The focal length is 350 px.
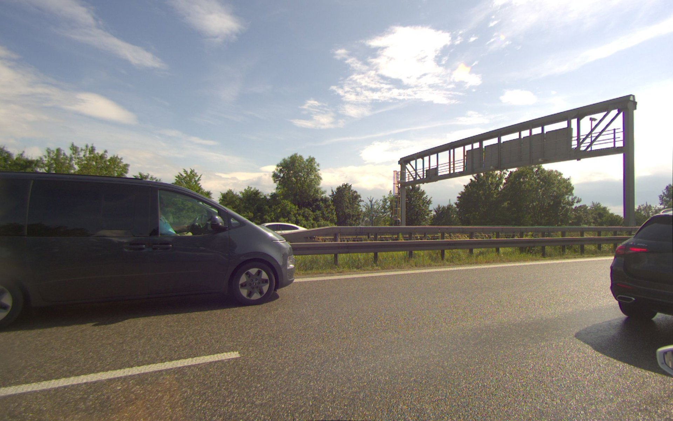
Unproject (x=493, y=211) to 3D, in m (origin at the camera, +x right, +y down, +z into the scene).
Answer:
(20.93, -0.27, 46.72)

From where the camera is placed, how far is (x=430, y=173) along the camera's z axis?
110 feet

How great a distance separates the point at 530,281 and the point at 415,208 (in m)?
44.6

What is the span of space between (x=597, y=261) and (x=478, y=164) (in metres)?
25.2

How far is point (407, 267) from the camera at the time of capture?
969 cm

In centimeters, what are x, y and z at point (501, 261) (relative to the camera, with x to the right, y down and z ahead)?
(527, 150, 1119)

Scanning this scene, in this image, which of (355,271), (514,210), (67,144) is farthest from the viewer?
(514,210)

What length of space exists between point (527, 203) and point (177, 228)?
2445 inches

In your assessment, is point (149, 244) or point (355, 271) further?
point (355, 271)

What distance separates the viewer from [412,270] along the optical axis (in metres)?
8.96

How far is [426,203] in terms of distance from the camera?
53696 mm

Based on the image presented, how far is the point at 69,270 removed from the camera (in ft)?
15.0

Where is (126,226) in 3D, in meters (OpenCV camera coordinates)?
(-3.07, 0.19, 4.97)

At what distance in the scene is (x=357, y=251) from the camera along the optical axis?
1083 cm

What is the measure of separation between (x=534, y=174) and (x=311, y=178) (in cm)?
3466

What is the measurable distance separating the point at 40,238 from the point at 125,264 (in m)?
1.00

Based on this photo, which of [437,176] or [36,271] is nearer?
[36,271]

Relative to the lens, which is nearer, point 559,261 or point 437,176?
point 559,261

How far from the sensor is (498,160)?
26609 mm

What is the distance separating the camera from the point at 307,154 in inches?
1522

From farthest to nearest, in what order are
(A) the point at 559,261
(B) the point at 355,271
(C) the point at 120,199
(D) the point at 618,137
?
(D) the point at 618,137 → (A) the point at 559,261 → (B) the point at 355,271 → (C) the point at 120,199

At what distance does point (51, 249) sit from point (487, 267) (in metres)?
9.59

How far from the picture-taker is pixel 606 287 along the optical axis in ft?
15.4
